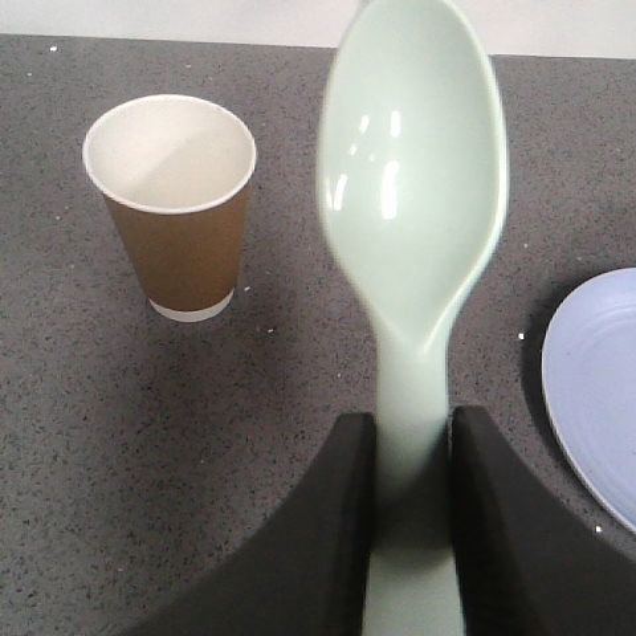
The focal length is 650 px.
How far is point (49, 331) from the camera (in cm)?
42.1
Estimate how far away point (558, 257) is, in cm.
54.1
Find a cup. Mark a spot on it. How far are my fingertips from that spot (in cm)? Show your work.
Where the fingertips would meet: pixel (412, 452), depth ≈ 12.0 cm
Cup: pixel (168, 159), depth ≈ 40.5 cm
Forward = object depth - fingertip depth = 40.5 - 12.0 = 28.5 cm
Right of the fingertips ≈ -14.9 cm
Down from the fingertips ≈ -11.0 cm
Total distance = sqrt(forward^2 + right^2 + down^2) = sqrt(28.5^2 + (-14.9)^2 + (-11.0)^2) = 34.0 cm
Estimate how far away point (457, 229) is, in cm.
13.0
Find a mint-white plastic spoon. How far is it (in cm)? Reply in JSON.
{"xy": [414, 182], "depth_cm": 13.3}
